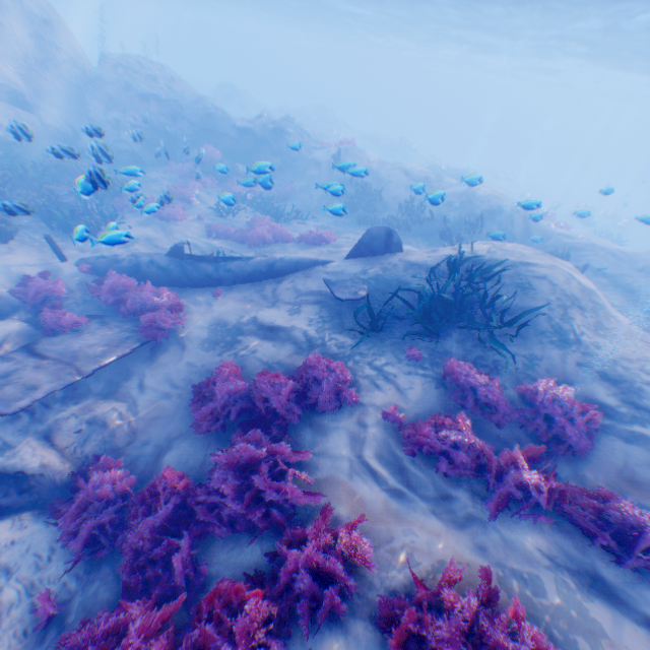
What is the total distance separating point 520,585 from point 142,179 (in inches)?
804

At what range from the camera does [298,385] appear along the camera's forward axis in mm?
6102

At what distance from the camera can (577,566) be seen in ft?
13.7

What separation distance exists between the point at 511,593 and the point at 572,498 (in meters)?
1.96

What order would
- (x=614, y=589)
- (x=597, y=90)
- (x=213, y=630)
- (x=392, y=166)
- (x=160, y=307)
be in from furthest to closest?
1. (x=597, y=90)
2. (x=392, y=166)
3. (x=160, y=307)
4. (x=614, y=589)
5. (x=213, y=630)

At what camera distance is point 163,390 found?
7.31 metres

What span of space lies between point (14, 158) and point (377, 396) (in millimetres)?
18897

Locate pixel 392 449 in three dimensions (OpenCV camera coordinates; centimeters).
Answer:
(113, 208, 544)

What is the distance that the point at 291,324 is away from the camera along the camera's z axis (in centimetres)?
806

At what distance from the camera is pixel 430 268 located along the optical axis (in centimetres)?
905

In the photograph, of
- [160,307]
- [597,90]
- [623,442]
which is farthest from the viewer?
[597,90]

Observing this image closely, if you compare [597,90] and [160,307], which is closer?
[160,307]

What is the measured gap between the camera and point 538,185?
4709cm

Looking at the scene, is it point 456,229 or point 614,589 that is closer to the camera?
point 614,589

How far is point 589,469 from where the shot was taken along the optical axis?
5.32 meters

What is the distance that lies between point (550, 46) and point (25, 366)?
45283 mm

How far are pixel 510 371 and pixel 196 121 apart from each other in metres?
21.5

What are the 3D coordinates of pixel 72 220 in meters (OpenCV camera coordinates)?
(-10.02, -4.13, 12.90)

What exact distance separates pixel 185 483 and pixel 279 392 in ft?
6.80

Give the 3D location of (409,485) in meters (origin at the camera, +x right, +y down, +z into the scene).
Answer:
(1.29, 2.45, 4.95)

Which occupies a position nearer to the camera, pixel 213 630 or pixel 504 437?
pixel 213 630

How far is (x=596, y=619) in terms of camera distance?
3.71 m

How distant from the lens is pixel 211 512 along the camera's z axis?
188 inches
